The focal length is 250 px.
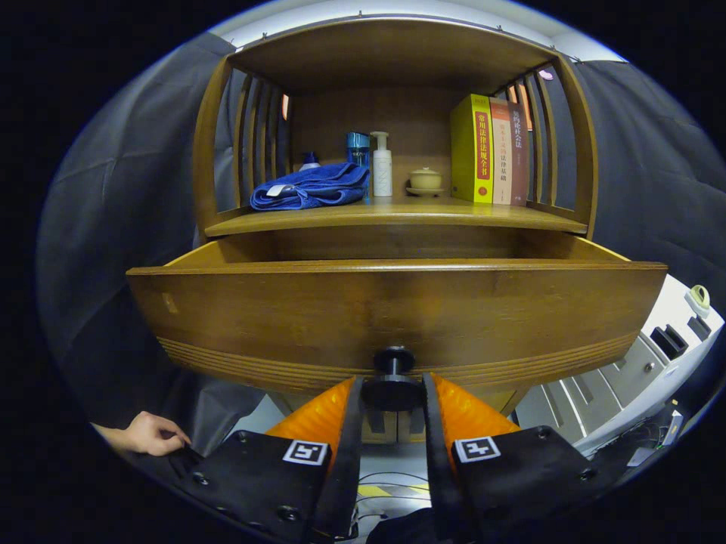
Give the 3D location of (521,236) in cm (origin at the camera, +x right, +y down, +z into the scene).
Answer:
(27.7, -7.7, 37.0)

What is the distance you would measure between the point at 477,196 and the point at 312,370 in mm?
426

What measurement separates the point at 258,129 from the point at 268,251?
307 millimetres

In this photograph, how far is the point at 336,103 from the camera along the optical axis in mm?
506

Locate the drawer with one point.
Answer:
[394, 310]

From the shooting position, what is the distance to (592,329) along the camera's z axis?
0.420 feet

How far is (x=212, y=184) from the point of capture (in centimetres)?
30.3

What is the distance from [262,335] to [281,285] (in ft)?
0.164

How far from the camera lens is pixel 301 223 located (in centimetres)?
28.2

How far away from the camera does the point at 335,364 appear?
159mm

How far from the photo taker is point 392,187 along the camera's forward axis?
544mm

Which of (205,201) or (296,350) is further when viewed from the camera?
(205,201)

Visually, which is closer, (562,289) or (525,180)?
(562,289)

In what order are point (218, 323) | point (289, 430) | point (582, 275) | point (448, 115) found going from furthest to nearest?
point (448, 115)
point (218, 323)
point (582, 275)
point (289, 430)

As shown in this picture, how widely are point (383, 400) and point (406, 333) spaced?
0.157 ft

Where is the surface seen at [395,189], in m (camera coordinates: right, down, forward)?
(0.075, -0.232, 0.570)

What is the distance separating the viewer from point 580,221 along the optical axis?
9.53 inches

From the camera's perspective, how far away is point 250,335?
159 millimetres
